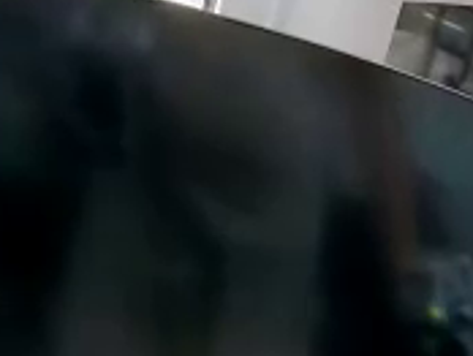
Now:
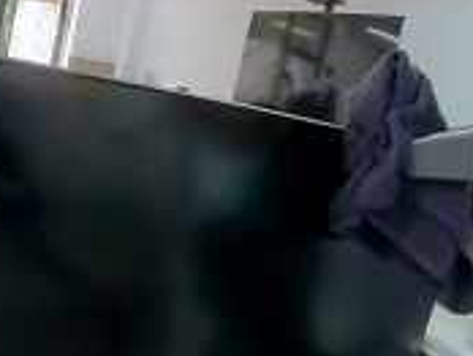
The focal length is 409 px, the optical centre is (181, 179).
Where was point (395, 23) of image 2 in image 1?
out of view
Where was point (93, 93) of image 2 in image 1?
[326, 54]
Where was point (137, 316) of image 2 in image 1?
[331, 224]
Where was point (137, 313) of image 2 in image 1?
[331, 222]
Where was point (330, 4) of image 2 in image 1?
out of view
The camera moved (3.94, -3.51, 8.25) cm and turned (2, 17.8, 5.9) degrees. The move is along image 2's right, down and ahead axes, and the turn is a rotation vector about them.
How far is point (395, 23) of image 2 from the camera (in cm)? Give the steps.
Match in image 1: out of view, so can't triangulate
Depth: about 180.1 cm
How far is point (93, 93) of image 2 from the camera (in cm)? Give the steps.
Match in image 1: (326, 54)
Lens distortion: too large to triangulate
Depth: about 16.4 cm
